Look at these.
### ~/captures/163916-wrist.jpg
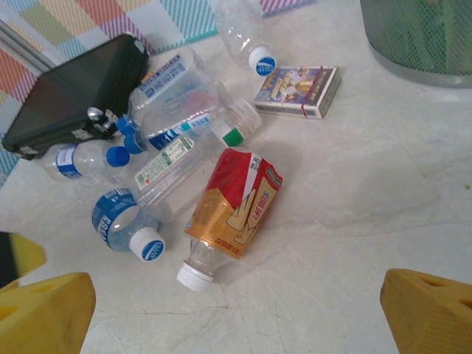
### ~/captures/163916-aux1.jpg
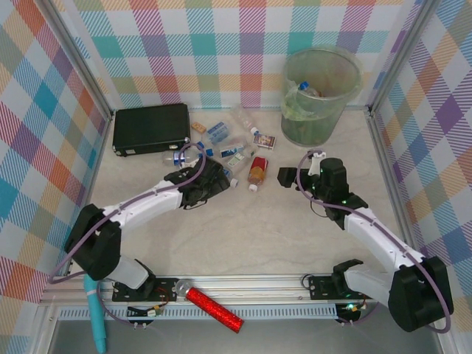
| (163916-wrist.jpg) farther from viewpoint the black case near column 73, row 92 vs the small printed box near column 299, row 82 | black case |
